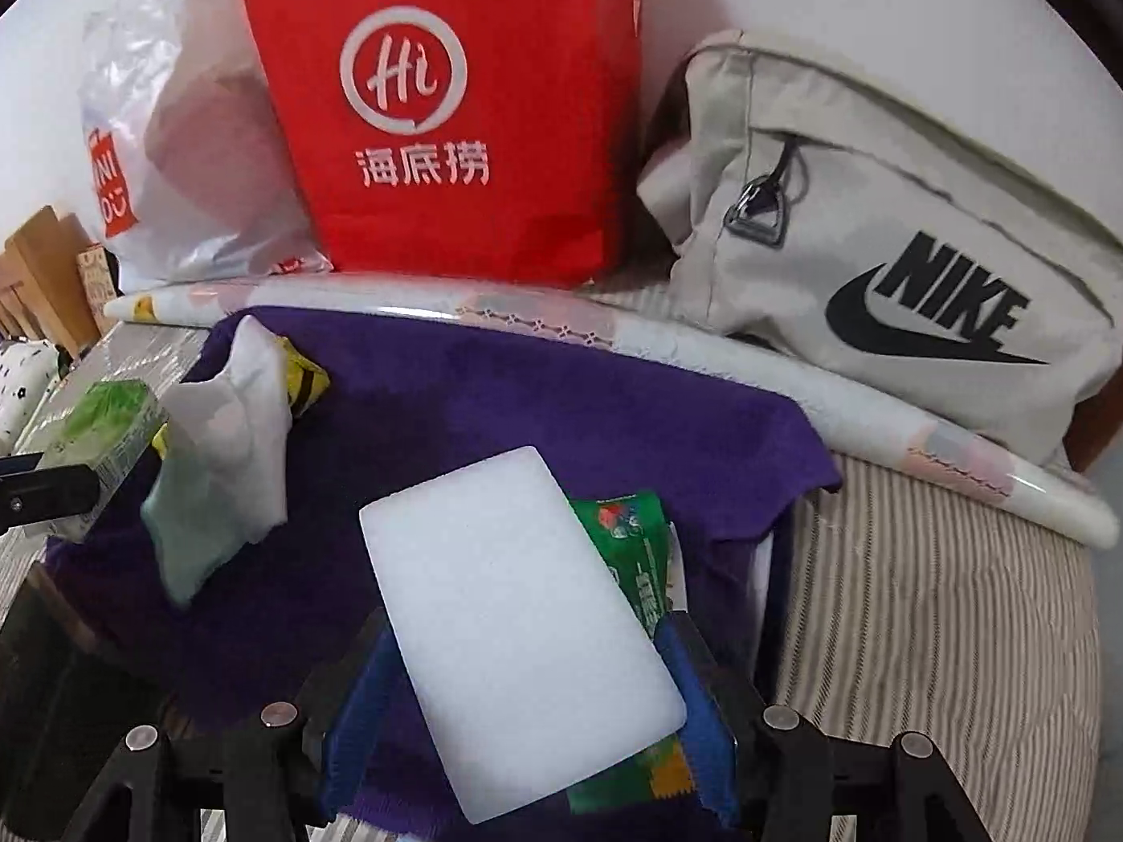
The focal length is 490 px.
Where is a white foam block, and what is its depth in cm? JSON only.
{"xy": [539, 679], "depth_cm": 9.2}
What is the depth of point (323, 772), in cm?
6.1
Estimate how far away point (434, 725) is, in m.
0.091
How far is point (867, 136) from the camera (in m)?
0.149
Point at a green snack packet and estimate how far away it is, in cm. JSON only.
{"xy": [628, 529], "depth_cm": 19.7}
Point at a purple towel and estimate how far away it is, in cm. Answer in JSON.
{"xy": [422, 399], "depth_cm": 25.3}
